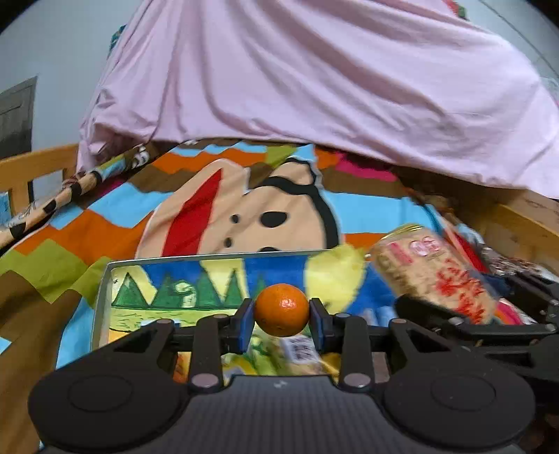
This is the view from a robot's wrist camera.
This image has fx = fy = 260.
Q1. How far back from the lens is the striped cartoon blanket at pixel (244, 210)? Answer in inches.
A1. approx. 15 in

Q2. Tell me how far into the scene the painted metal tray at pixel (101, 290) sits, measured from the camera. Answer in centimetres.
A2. approx. 23 cm

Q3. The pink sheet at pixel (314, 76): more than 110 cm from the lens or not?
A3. no

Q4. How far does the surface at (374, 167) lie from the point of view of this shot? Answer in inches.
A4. approx. 21 in

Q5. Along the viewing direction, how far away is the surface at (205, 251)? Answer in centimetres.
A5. approx. 33 cm

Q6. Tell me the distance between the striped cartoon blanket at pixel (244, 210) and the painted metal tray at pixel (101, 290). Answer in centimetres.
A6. approx. 23 cm

